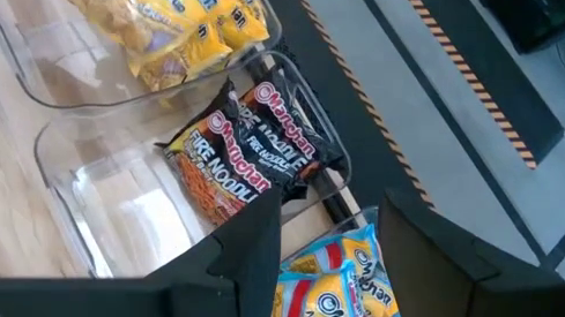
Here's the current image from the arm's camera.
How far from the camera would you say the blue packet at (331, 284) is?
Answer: about 35.4 centimetres
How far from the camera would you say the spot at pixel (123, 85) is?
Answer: about 44.2 centimetres
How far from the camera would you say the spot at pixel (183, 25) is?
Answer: about 36.1 centimetres
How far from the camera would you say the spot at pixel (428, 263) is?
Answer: about 7.2 centimetres
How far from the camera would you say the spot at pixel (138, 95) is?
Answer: about 44.5 centimetres
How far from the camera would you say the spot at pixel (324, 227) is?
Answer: about 48.0 centimetres
